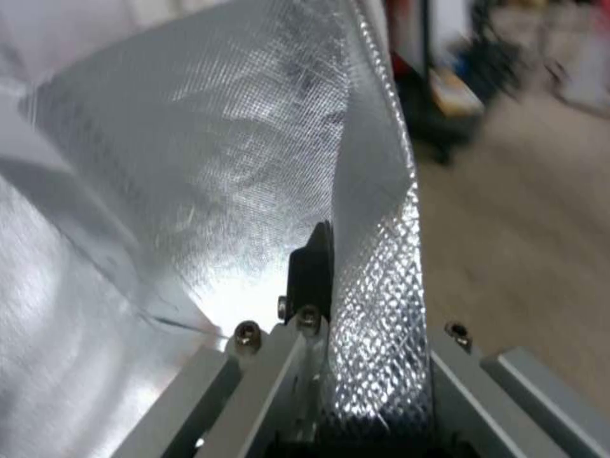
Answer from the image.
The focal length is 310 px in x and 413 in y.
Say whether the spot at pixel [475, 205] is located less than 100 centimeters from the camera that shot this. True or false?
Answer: true
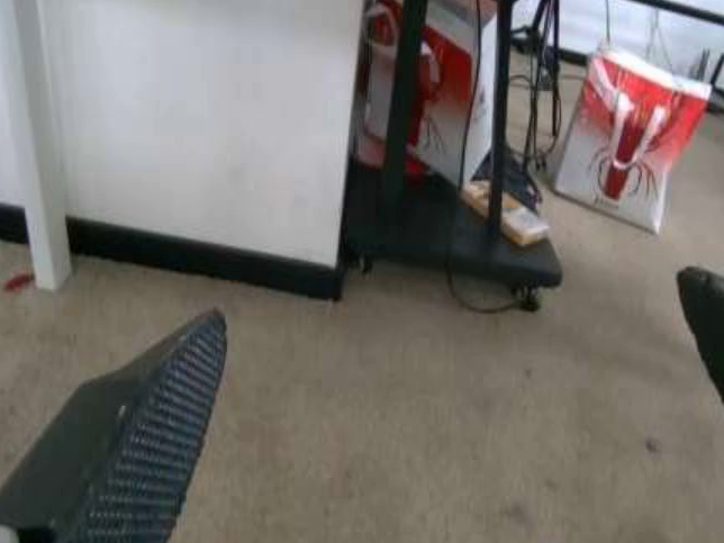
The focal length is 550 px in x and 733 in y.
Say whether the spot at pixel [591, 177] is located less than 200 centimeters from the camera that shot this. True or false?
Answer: true
